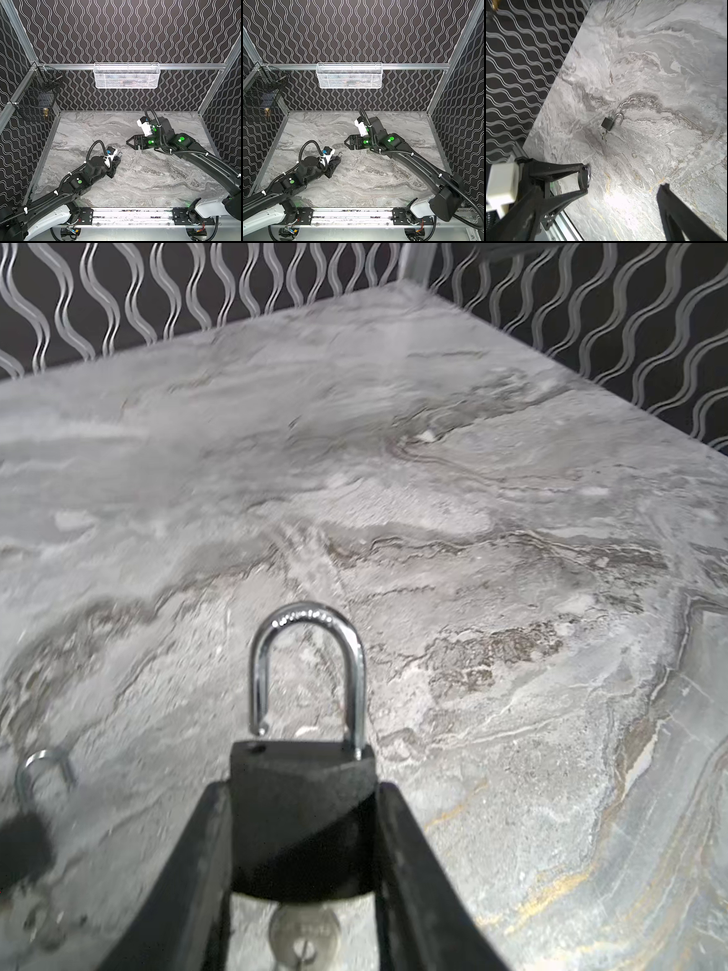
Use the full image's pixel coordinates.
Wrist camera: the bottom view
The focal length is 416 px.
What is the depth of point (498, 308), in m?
0.673
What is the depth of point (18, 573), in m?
0.308
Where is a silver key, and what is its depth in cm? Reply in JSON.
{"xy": [302, 932], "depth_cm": 8.8}
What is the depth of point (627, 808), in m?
0.254
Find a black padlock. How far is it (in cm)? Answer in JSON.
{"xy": [302, 826], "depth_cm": 8.4}
